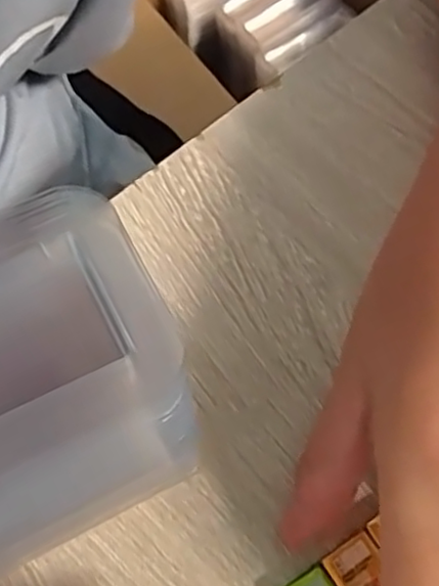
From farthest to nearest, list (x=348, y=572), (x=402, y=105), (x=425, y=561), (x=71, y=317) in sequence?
(x=71, y=317)
(x=402, y=105)
(x=348, y=572)
(x=425, y=561)

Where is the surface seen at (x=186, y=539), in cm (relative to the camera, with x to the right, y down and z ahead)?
(-1.0, 7.7, 20.5)

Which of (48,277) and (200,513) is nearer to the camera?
(200,513)

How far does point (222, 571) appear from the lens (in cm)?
20.0

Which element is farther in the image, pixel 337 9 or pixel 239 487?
pixel 337 9

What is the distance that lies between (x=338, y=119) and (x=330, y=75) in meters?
0.020

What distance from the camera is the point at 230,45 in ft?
3.024

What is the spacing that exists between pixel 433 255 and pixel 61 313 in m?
0.213

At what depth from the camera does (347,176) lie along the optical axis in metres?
0.261

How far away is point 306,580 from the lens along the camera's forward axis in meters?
0.192

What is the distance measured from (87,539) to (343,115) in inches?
7.27

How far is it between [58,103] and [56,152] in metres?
0.036

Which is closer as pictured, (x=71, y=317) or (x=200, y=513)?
(x=200, y=513)

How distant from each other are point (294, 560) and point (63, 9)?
0.753 feet

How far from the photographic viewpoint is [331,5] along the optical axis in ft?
2.964

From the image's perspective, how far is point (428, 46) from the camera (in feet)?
0.933

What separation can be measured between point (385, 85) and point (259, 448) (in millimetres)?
157

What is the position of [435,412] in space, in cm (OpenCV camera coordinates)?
(4.7, 2.6, 14.2)

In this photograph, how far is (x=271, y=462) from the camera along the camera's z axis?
21.4 cm

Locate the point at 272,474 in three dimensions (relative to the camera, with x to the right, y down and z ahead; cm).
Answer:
(1.7, 5.9, 21.2)

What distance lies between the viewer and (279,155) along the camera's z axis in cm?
26.7

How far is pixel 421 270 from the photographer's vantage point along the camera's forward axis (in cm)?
16.1

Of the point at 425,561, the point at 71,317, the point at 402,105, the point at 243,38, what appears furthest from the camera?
the point at 243,38
